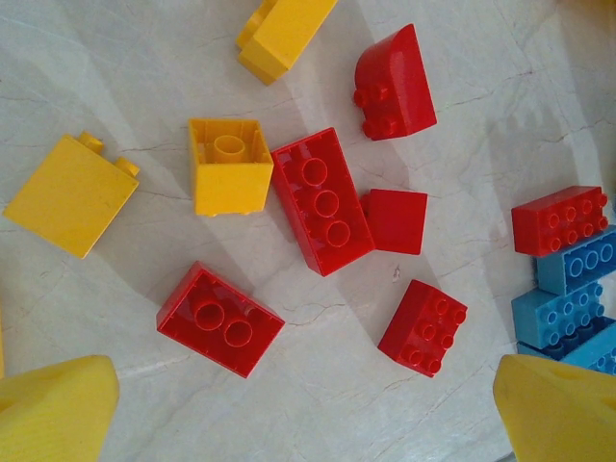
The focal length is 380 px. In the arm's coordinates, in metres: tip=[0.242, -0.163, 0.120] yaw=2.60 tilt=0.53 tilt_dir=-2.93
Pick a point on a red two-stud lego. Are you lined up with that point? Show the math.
Red two-stud lego: at (206, 315)
Spot straight below the gripper: (231, 293)
Gap right in the picture ≈ -0.011 m
Gap up in the picture ≈ -0.009 m
Picture right, in the arm's axes = (cos(yaw), sin(yaw)) = (cos(2.60), sin(2.60)) = (-0.857, 0.516)
Picture up, in the arm's axes = (-sin(yaw), cos(yaw)) = (-0.516, -0.857)
Move = gap right × picture right + gap up × picture up = -0.011 × (-0.857, 0.516) + (-0.009) × (-0.516, -0.857) = (0.014, 0.002) m
Goal = tip + move = (0.242, -0.163) + (0.014, 0.002) = (0.256, -0.161) m
Distance to move = √(0.014² + 0.002²) = 0.014 m
Lined up (within 0.02 m)? 0.014 < 0.02, so yes
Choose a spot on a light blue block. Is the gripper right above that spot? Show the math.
Light blue block: at (546, 317)
Spot straight below the gripper: (231, 293)
Gap right in the picture ≈ 0.207 m
Gap up in the picture ≈ -0.039 m
Picture right, in the arm's axes = (cos(yaw), sin(yaw)) = (cos(2.60), sin(2.60)) = (-0.857, 0.516)
Picture up, in the arm's axes = (-sin(yaw), cos(yaw)) = (-0.516, -0.857)
Move = gap right × picture right + gap up × picture up = 0.207 × (-0.857, 0.516) + (-0.039) × (-0.516, -0.857) = (-0.157, 0.140) m
Goal = tip + move = (0.242, -0.163) + (-0.157, 0.140) = (0.085, -0.023) m
Distance to move = √((-0.157)² + 0.140²) = 0.210 m
Lined up (within 0.02 m)? 0.210 ≥ 0.02, so no
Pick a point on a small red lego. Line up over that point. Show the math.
Small red lego: at (392, 93)
Spot straight below the gripper: (231, 293)
Gap right in the picture ≈ 0.076 m
Gap up in the picture ≈ 0.090 m
Picture right, in the arm's axes = (cos(yaw), sin(yaw)) = (cos(2.60), sin(2.60)) = (-0.857, 0.516)
Picture up, in the arm's axes = (-sin(yaw), cos(yaw)) = (-0.516, -0.857)
Move = gap right × picture right + gap up × picture up = 0.076 × (-0.857, 0.516) + 0.090 × (-0.516, -0.857) = (-0.112, -0.038) m
Goal = tip + move = (0.242, -0.163) + (-0.112, -0.038) = (0.130, -0.201) m
Distance to move = √((-0.112)² + (-0.038)²) = 0.118 m
Lined up before the move (within 0.02 m)? 0.118 ≥ 0.02, so no
